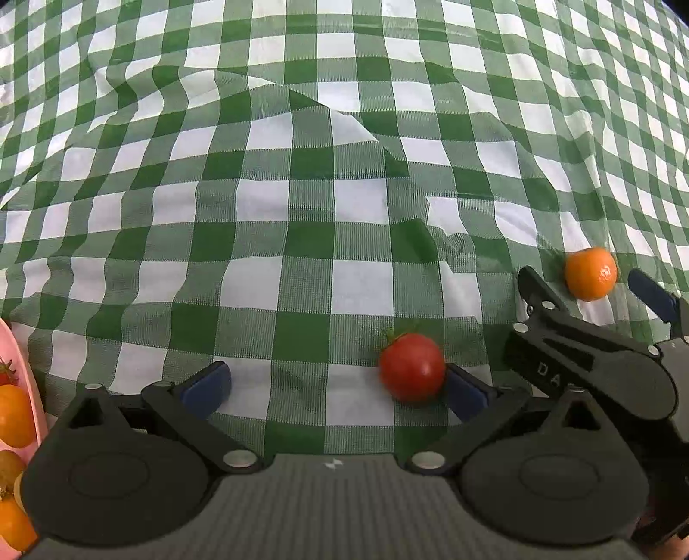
- the red tomato camera range: 0.13 metres
- the red tomato measured width: 0.03 metres
- lens-to-green checked cloth distance: 0.19 metres
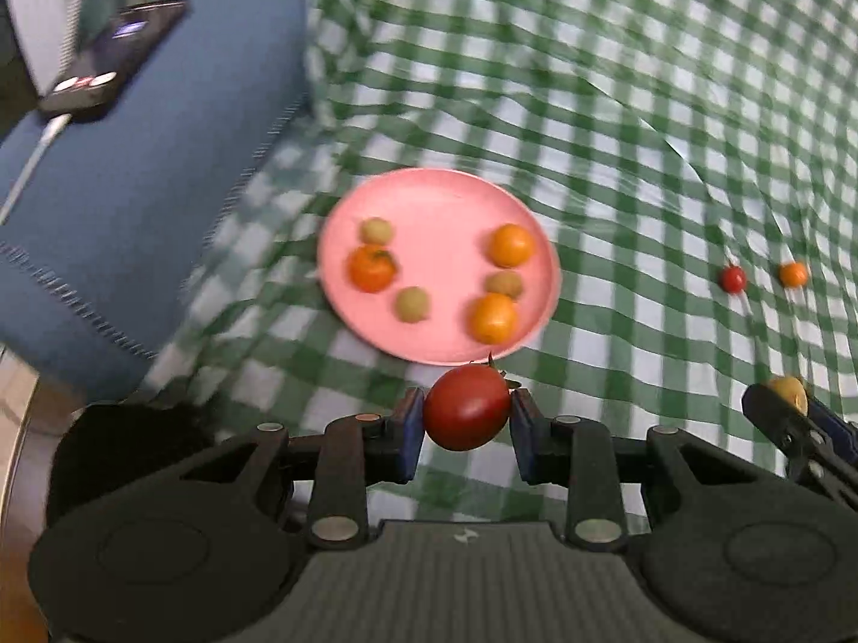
- the small orange fruit seen at 512,245 camera range: 0.38 metres
- the pink plate measured width: 0.20 metres
- lens-to-green checked cloth distance: 0.54 metres
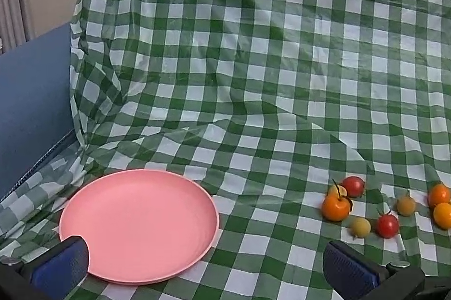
- the green-and-white checked cloth camera range: 0.68 metres
- the shallow round pink plate measured width: 0.20 metres
- lens-to-shallow round pink plate distance: 0.45 metres
